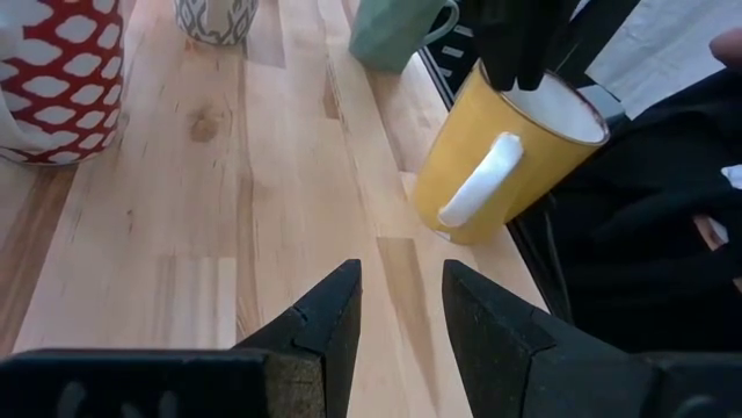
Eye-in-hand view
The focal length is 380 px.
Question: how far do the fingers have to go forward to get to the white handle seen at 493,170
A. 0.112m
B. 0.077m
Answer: A

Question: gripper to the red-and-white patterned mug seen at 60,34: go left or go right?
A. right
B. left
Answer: B

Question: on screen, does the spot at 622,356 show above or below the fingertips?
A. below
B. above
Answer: A

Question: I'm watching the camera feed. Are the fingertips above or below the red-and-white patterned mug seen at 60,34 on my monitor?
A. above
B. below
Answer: B

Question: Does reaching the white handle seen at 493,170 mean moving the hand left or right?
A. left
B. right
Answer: B

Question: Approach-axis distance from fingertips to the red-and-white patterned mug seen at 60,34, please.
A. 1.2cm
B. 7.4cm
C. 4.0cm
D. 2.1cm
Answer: B

